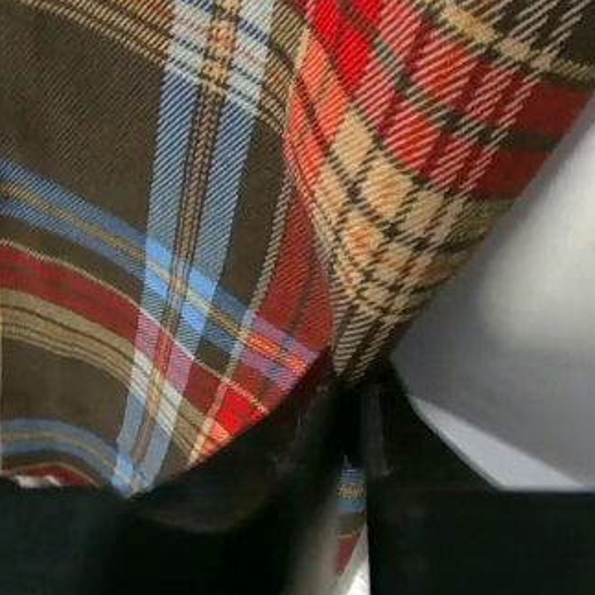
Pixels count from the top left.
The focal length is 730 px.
Forward gap along the approach axis between gripper tips and the plaid cloth at 151,131 in centimeters? -> 3.4
Relative to the hand, does the plaid cloth at 151,131 fall on the left or right? -> left
